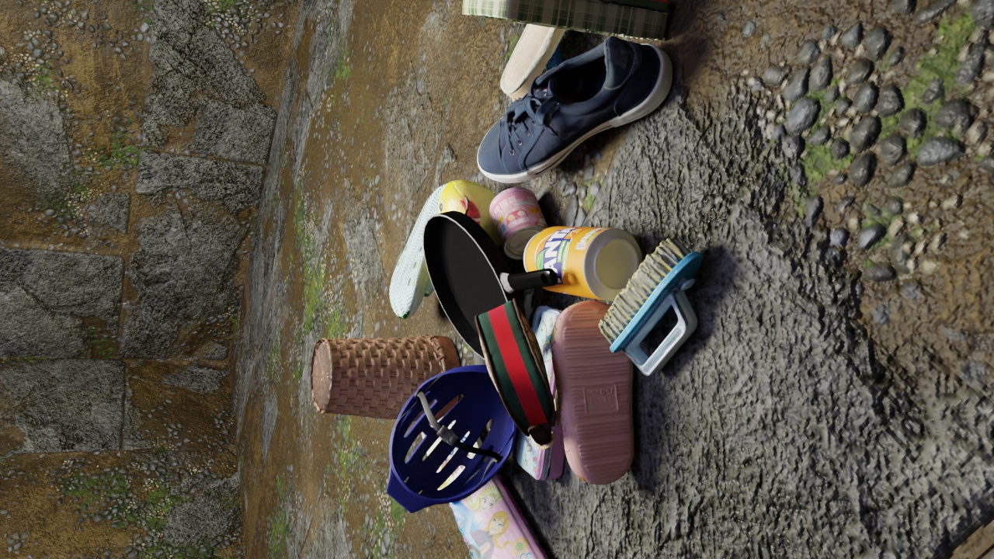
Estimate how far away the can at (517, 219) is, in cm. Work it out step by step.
Edges: (497, 194), (521, 258)
True span across the view ≈ 9.2 cm
Span in the image = √((521 - 497)² + (258 - 194)²) = 68 px
Focal length ≈ 710 px
Depth = focal length · true span / span in the image = 710 · 9.2 / 68 = 96.1 cm
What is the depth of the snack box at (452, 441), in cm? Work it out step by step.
Edges: (440, 417), (440, 490)
True span across the view ≈ 10.8 cm
Span in the image = 490 - 417 = 73 px
Depth = focal length · true span / span in the image = 710 · 10.8 / 73 = 105.0 cm
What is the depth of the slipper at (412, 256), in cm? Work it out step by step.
Edges: (444, 184), (401, 318)
True span across the view ≈ 24.1 cm
Span in the image = √((444 - 401)² + (318 - 184)²) = 141 px
Depth = focal length · true span / span in the image = 710 · 24.1 / 141 = 121.4 cm
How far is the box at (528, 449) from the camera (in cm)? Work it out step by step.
Edges: (541, 305), (541, 480)
True span across the view ≈ 22.0 cm
Span in the image = 480 - 305 = 175 px
Depth = focal length · true span / span in the image = 710 · 22.0 / 175 = 89.3 cm
